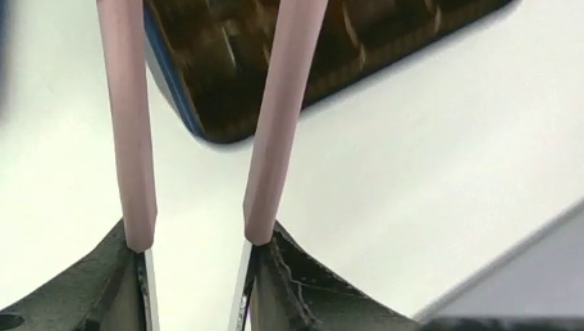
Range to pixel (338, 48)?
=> From the viewpoint of this photo, pixel (338, 48) is 10.7 inches away.
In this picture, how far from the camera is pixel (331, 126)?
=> Pixel (331, 126) sits 13.6 inches from the camera.
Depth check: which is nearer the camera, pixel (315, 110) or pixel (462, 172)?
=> Comparing how far pixel (315, 110) and pixel (462, 172) are from the camera, the nearer is pixel (315, 110).
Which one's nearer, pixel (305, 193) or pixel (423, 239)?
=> In this photo, of pixel (305, 193) and pixel (423, 239), the one closer to the camera is pixel (305, 193).
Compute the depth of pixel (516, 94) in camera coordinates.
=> The depth of pixel (516, 94) is 16.0 inches.
